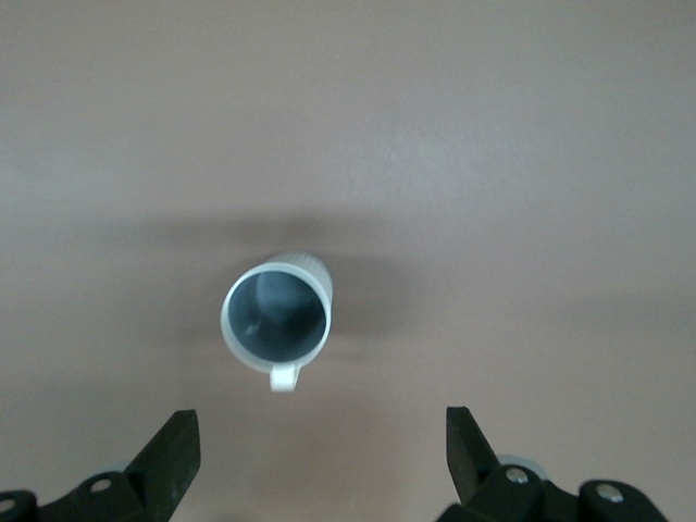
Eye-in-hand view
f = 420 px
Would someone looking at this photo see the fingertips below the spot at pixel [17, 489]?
No.
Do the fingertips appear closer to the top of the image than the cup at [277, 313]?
No.
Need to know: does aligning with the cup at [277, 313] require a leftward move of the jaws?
Yes
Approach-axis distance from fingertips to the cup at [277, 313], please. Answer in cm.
The approach depth from the fingertips to the cup at [277, 313] is about 23.9cm.
